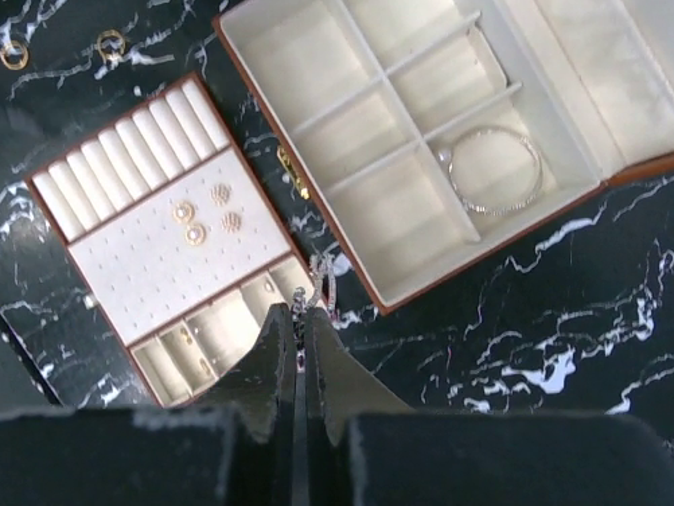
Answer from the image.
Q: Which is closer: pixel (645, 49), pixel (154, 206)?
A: pixel (645, 49)
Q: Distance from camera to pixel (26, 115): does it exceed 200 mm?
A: yes
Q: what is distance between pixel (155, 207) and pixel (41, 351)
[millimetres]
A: 159 mm
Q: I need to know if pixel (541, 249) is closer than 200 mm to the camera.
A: no
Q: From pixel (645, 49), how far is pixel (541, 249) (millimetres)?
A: 162 mm
